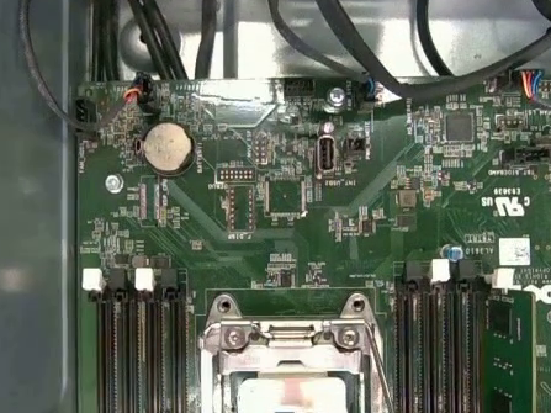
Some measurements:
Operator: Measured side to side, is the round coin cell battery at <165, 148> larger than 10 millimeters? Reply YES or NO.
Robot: YES
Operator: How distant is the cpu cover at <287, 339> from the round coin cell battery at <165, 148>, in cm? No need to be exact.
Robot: About 9 centimeters.
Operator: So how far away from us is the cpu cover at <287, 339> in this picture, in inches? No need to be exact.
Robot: About 8 inches from the camera.
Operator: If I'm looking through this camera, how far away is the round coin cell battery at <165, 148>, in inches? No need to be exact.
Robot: The depth is 8 inches.
